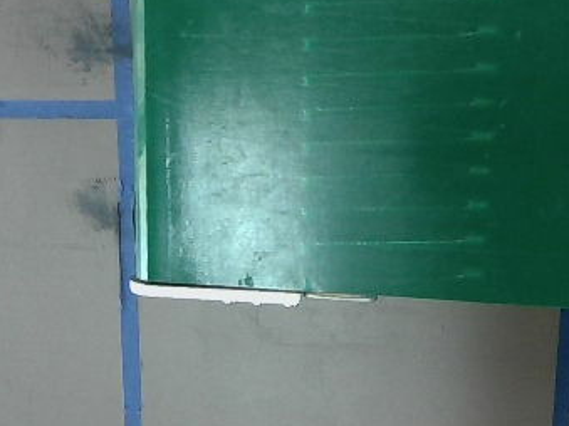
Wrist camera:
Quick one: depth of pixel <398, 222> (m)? From where the picture was taken, pixel <398, 222> is about 0.341 m away.
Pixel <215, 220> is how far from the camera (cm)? Pixel <215, 220> is at a depth of 35.5 cm.
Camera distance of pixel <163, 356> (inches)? The camera is separated from pixel <163, 356> by 17.7 in.
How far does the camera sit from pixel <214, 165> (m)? The camera is separated from pixel <214, 165> by 0.350 m.
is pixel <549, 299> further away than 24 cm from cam yes
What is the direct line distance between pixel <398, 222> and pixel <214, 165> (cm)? The distance separating pixel <398, 222> and pixel <214, 165> is roughly 8.6 cm.
